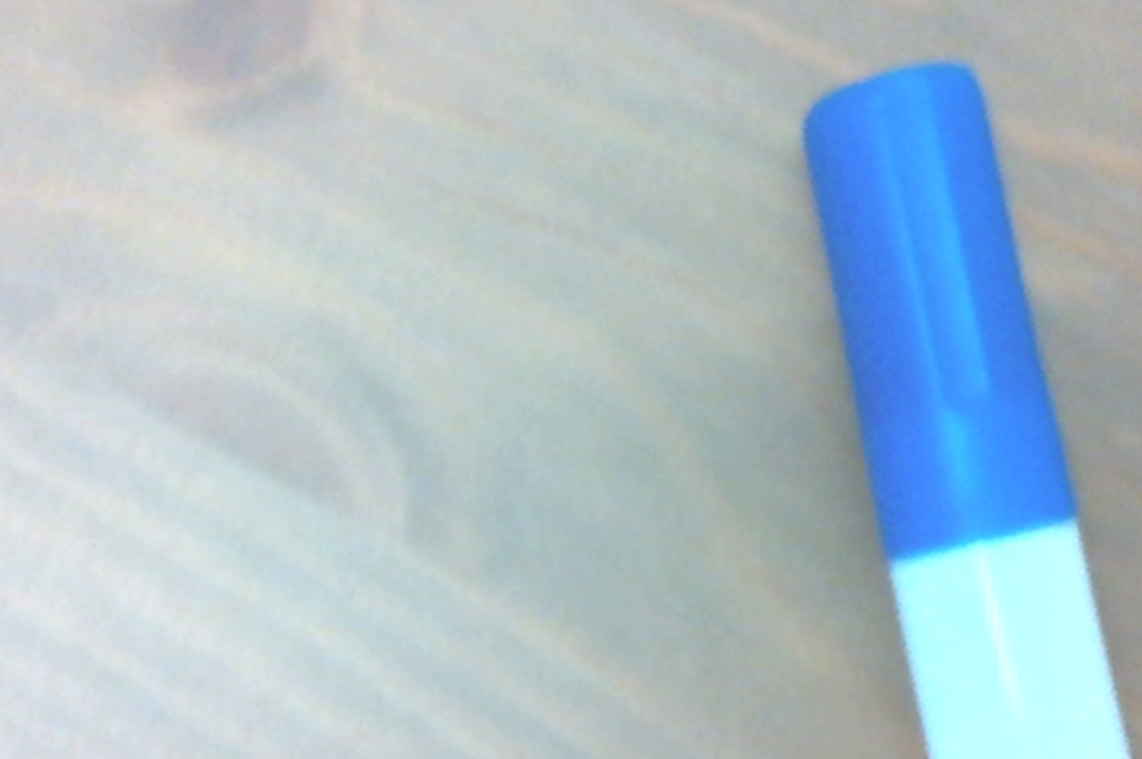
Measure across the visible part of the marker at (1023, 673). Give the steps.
True size ≈ 1.5 cm
Edges: (916, 698), (1106, 654)
Size in pixels = sqrt((1106 - 916)^2 + (698 - 654)^2) = 195 px
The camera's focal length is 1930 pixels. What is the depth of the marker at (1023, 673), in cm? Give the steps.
Distance from the camera = focal length * true size / size in pixels = 1930 * 1.5 / 195 = 14.8 cm
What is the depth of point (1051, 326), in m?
0.17
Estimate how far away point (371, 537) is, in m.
0.17
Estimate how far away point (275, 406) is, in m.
0.17
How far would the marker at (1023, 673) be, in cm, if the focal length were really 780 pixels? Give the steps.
Distance from the camera = focal length * true size / size in pixels = 780 * 1.5 / 195 = 6.0 cm
